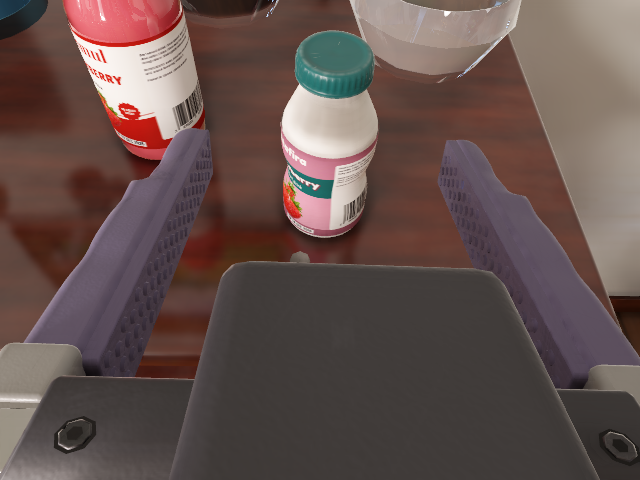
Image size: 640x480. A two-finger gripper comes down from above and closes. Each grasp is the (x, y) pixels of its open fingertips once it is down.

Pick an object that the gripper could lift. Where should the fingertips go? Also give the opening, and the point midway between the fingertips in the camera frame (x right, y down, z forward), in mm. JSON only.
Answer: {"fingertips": [[264, 113], [399, 124]], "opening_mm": 61, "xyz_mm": [5, -55, 214]}

